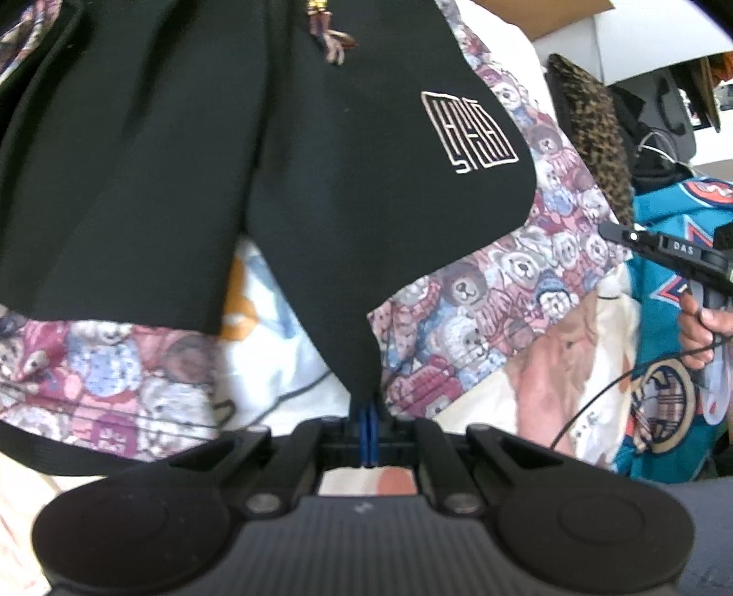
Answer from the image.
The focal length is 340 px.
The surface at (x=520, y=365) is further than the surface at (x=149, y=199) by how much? Roughly 179mm.
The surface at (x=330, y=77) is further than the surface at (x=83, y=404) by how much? Roughly 79mm.
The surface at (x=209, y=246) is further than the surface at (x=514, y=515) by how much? Roughly 97mm.
